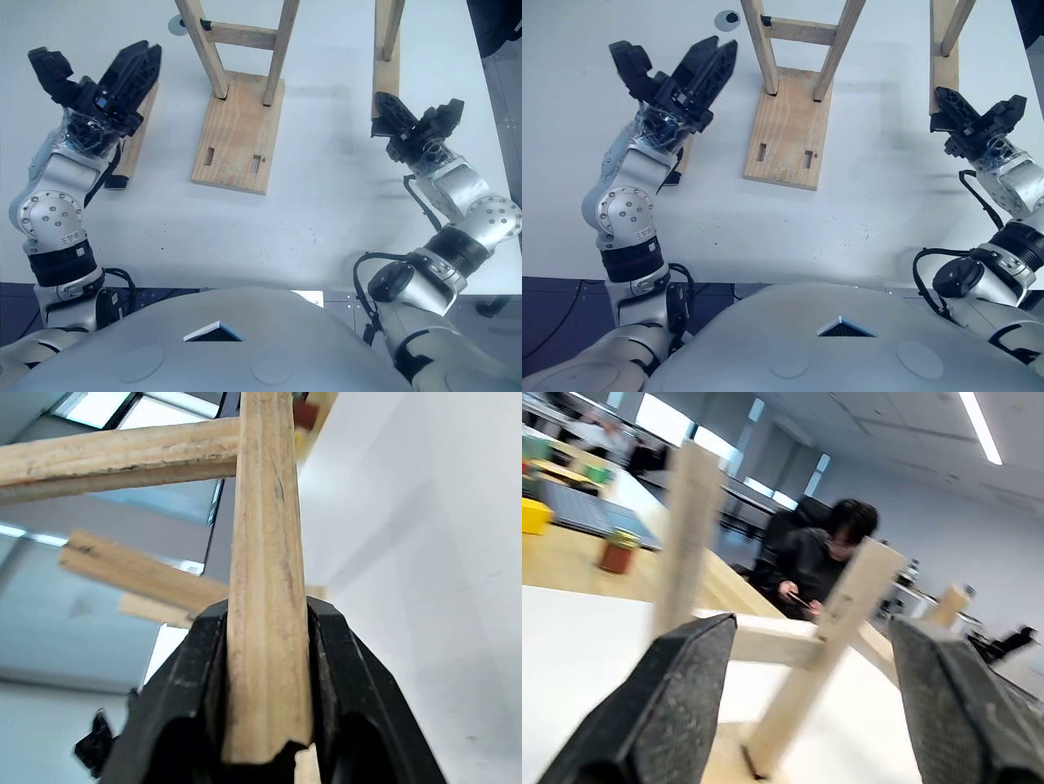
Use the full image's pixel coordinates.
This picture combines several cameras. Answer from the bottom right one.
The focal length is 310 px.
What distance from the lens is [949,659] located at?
2.49 inches

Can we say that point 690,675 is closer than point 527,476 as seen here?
Yes

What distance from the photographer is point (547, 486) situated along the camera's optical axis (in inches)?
30.52

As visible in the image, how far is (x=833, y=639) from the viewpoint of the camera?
0.816 feet

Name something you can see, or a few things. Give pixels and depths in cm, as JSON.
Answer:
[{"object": "standing legs", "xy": [829, 641], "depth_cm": 25.1}]

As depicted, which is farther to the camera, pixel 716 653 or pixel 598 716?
pixel 716 653

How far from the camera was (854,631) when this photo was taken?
0.24m

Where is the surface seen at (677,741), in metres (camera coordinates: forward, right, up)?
(0.064, -0.021, -0.030)

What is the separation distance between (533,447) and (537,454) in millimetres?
24

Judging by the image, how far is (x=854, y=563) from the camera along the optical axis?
24.8cm

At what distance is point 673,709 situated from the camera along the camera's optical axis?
2.46 inches

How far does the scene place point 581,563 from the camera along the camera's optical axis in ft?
1.78

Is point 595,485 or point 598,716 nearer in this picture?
point 598,716

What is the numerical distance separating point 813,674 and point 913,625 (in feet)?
0.62

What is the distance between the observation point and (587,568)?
533mm

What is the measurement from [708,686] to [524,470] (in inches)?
36.79

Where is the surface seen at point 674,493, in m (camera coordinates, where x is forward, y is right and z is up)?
(0.159, -0.053, 0.046)

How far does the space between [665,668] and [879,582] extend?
19.2 centimetres
